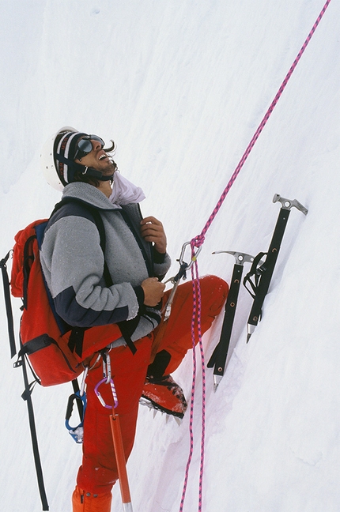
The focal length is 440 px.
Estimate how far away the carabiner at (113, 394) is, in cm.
222.7
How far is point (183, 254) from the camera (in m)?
2.322
